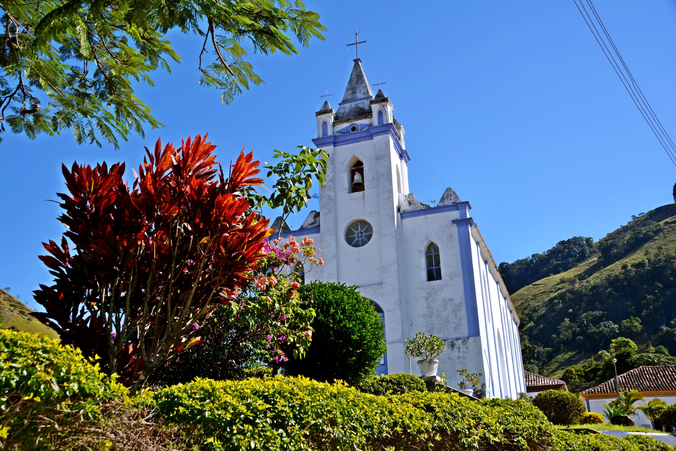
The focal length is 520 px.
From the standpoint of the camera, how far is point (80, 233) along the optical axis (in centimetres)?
498

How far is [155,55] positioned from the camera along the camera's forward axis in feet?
18.6

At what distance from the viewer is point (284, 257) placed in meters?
8.65

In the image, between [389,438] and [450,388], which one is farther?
[450,388]

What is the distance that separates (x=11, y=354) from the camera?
2789 mm

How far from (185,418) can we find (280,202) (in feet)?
13.0

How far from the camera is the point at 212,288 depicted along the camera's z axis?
533 centimetres

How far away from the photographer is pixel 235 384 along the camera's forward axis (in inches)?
194

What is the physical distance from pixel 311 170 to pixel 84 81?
10.4ft

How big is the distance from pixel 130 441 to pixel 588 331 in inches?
3139

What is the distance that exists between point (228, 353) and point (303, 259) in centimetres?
1091

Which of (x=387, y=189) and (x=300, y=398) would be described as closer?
(x=300, y=398)

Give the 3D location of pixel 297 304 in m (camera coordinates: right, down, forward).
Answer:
(-0.64, 1.26, 8.23)

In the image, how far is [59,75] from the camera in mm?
5664

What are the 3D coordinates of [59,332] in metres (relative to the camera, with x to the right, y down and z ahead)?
(-2.76, 1.06, 5.14)

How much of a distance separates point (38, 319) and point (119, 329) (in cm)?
82

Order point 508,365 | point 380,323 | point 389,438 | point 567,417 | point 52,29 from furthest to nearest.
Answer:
point 508,365 → point 567,417 → point 380,323 → point 389,438 → point 52,29

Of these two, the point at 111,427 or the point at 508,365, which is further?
the point at 508,365

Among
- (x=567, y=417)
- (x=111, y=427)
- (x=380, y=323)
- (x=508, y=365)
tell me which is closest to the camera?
(x=111, y=427)

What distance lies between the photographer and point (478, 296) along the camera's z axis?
62.3ft

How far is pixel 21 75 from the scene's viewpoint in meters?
5.88

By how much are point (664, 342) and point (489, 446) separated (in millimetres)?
72753

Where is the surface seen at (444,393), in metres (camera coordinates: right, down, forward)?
(1.59, 2.49, 7.70)
